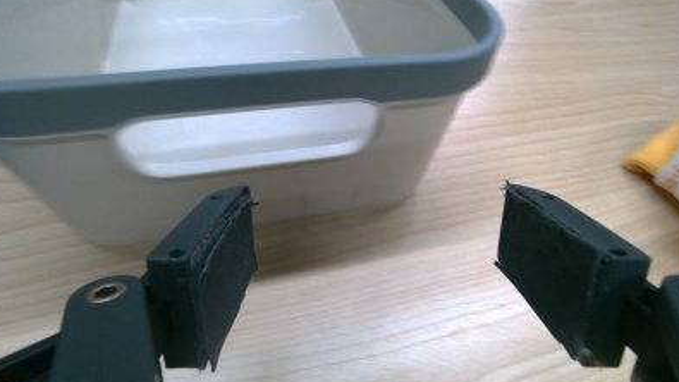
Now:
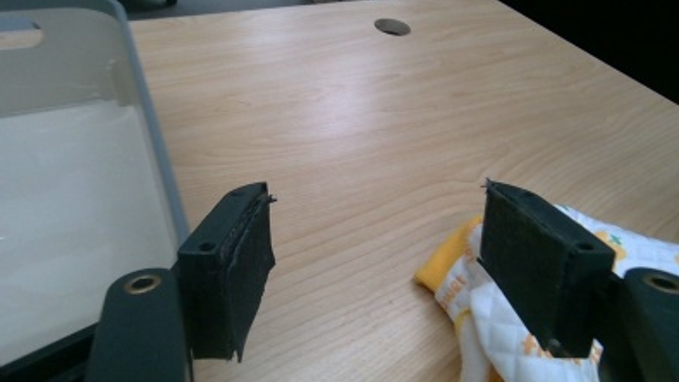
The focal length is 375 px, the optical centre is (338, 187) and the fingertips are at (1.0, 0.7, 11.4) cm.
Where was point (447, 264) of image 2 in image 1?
[673, 147]
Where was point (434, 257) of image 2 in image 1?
[651, 143]
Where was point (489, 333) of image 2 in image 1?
out of view
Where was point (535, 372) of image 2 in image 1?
out of view
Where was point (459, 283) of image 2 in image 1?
out of view
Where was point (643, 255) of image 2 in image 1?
out of view
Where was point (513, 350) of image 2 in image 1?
out of view
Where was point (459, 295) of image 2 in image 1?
out of view
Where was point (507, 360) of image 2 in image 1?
out of view
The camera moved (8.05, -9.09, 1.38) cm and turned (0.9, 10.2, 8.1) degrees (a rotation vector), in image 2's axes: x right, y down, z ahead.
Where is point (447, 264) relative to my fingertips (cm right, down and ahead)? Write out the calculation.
In image 1: (673, 147)
Lens distortion: small
Without the rotation = (673, 147) rotated by (-0.9, -10.2, -8.1) degrees = (561, 121)
Disparity in y = 121 − 264 = -143 px
Pixels from centre = 121 − 187 = -66 px
Depth = (focal length × move down − pixels from centre × move ahead) / disparity = (375 × (-9.09) − (-66) × 1.38) / (-143) = (-3408.75 − (-91.08)) / (-143) = -3317.67 / (-143) = 23.2 cm
Right of the camera = (x − centre x) × depth / focal length = (447 − 338) × 23.2 / 375 = 6.7 cm
Down from the camera = (y − centre y) × depth / focal length = (264 − 187) × 23.2 / 375 = 4.8 cm
Offset = (right, down, depth) − fingertips = (6.7, 4.8, 23.2) − (1.0, 0.7, 11.4) = (5.7, 4.1, 11.8) cm
Between the fingers? no
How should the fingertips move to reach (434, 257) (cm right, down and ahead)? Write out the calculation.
In image 1: (651, 143)
Lens distortion: small
Without the rotation = (651, 143) rotated by (-0.9, -10.2, -8.1) degrees = (544, 120)
Disparity in y = 120 − 257 = -137 px
Pixels from centre = 120 − 187 = -67 px
Depth = (focal length × move down − pixels from centre × move ahead) / disparity = (375 × (-9.09) − (-67) × 1.38) / (-137) = (-3408.75 − (-92.46)) / (-137) = -3316.29 / (-137) = 24.2 cm
Right of the camera = (x − centre x) × depth / focal length = (434 − 338) × 24.2 / 375 = 6.2 cm
Down from the camera = (y − centre y) × depth / focal length = (257 − 187) × 24.2 / 375 = 4.5 cm
Offset = (right, down, depth) − fingertips = (6.2, 4.5, 24.2) − (1.0, 0.7, 11.4) = (5.2, 3.8, 12.8) cm
Between the fingers? no
